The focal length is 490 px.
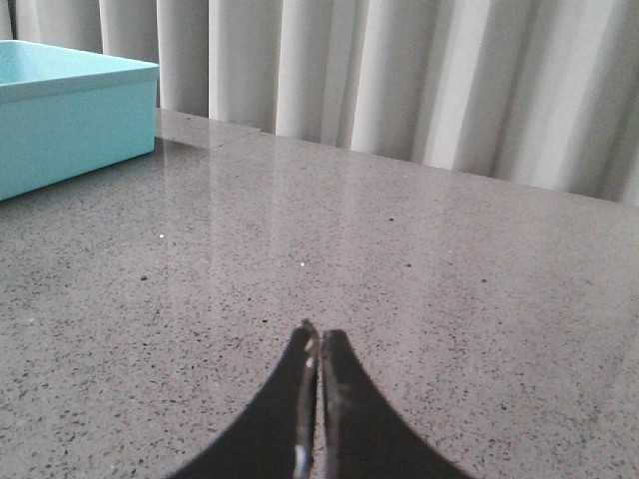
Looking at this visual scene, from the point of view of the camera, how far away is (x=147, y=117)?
567 mm

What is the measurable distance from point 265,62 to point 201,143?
0.561 feet

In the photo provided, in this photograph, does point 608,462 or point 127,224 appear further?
point 127,224

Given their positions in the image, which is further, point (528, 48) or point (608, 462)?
point (528, 48)

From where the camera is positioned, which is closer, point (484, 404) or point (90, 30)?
point (484, 404)

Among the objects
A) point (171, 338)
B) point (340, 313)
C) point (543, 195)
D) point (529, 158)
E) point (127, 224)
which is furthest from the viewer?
point (529, 158)

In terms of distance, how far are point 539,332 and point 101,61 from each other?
55.2cm

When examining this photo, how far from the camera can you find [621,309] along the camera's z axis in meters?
0.365

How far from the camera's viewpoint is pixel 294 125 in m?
0.727

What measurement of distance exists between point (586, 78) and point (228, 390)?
53.7 centimetres

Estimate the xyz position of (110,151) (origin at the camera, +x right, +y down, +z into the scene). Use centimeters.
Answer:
(-23.0, -8.4, 53.1)

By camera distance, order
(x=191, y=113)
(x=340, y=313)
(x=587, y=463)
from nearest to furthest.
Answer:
(x=587, y=463) → (x=340, y=313) → (x=191, y=113)

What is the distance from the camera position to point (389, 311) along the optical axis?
33.6cm

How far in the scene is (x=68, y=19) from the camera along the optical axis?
0.825m

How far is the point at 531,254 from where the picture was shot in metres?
0.437

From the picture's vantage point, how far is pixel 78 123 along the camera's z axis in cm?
48.1

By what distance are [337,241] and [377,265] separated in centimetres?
4.9

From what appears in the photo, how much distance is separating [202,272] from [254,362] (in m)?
0.105

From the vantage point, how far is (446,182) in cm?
59.6

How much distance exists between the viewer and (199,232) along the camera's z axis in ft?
1.375

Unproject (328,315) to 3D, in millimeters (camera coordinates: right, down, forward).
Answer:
(4, 58, 325)

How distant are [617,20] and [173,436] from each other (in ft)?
1.950

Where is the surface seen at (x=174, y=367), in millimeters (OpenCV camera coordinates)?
(-82, 76, 270)
